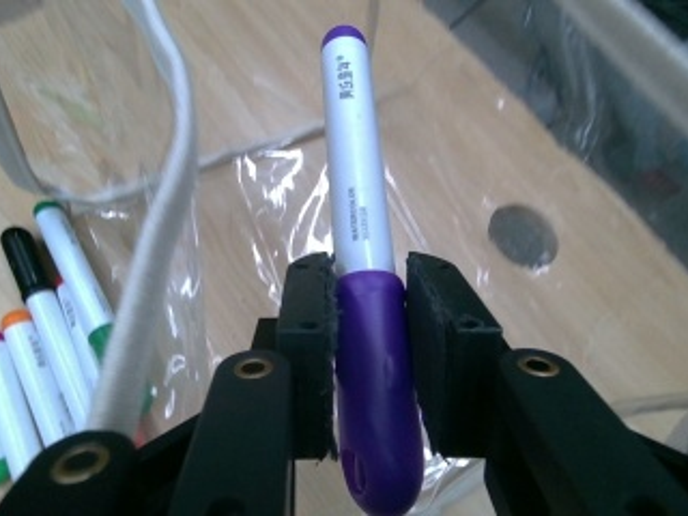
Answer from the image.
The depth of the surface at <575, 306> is 31.1 cm.
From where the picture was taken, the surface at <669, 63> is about 9.5 cm away.
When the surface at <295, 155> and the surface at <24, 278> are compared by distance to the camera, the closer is the surface at <24, 278>.
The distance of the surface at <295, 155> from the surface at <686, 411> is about 29.7 cm.
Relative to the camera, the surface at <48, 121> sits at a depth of 30.0 cm.
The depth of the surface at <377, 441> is 8.3 cm.
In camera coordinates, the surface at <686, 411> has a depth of 29.3 cm.
